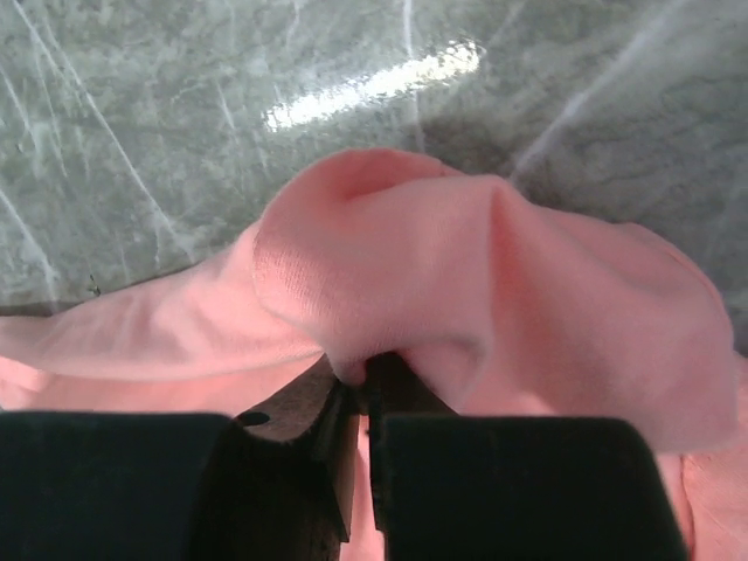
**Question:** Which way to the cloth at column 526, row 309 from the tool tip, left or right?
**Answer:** Right, judging by the image.

